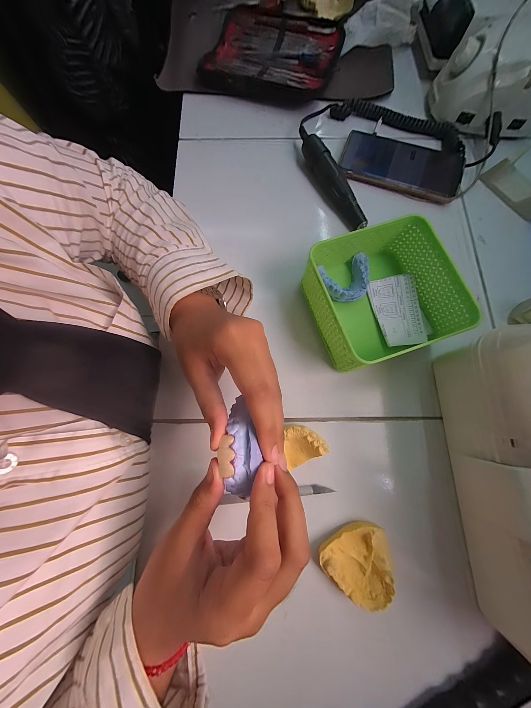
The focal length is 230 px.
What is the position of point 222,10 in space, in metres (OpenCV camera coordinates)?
(-0.076, -0.604, 0.400)

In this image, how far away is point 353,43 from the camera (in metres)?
0.37

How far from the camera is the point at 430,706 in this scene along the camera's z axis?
191mm

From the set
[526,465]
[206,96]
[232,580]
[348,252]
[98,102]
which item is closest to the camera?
[232,580]

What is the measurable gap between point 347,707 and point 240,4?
0.92m

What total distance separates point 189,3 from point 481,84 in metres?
0.52

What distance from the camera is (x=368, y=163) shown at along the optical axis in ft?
1.02

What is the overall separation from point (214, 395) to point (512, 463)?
8.82 inches

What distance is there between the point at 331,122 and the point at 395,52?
0.18m

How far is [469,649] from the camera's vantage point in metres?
0.20

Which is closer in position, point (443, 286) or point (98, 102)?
point (443, 286)

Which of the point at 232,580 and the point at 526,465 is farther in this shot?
the point at 526,465

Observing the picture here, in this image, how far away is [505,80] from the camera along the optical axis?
0.927 feet

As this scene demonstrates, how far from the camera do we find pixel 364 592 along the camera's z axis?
0.669 feet

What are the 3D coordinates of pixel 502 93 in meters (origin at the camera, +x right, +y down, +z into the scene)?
(0.302, -0.331, 0.290)

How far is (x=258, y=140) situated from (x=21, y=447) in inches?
17.81

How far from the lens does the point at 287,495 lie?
0.13m

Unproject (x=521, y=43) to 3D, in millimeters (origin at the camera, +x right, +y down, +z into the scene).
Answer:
(320, -388, 284)

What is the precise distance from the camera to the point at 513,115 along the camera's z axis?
0.30 m

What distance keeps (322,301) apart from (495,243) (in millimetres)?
271

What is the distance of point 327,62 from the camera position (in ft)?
1.14

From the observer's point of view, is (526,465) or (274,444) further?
(526,465)

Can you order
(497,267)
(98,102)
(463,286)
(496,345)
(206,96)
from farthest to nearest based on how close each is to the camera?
(98,102), (206,96), (497,267), (463,286), (496,345)
